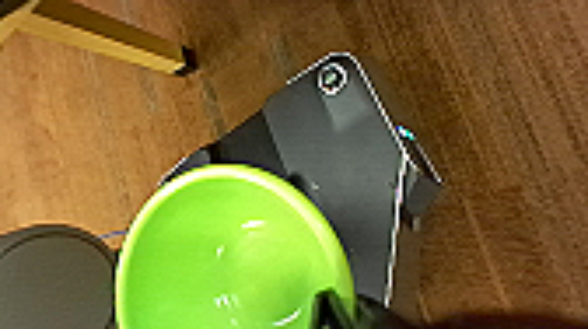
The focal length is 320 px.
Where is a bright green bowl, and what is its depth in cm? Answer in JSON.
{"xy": [232, 257], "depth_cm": 17.4}
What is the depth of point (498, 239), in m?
0.74
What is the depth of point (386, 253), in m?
0.53
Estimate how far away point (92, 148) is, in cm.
149.1
